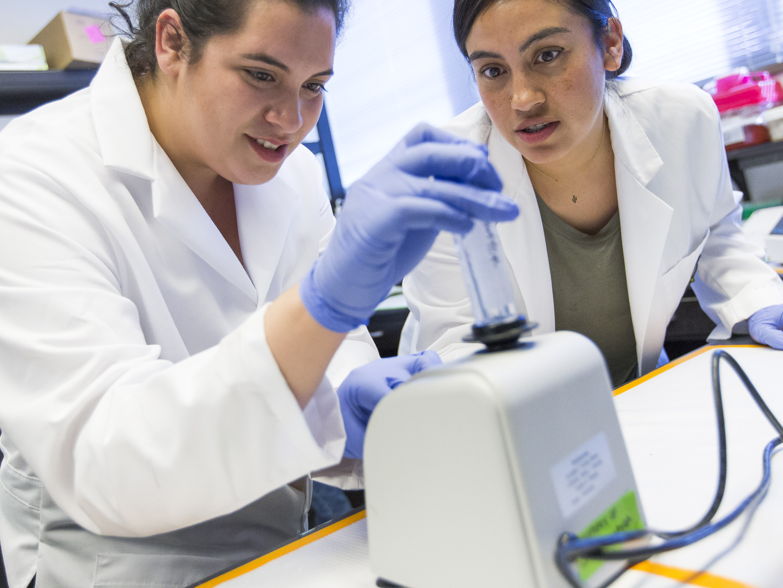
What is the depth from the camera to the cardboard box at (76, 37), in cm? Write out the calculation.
Opposite edges: (30, 41), (112, 41)
Physical size across the line of sight ≈ 35.7 cm
Apparent size = 112 - 30 = 82 px
Focal length ≈ 610 px
Depth = focal length × physical size / apparent size = 610 × 35.7 / 82 = 265.6 cm
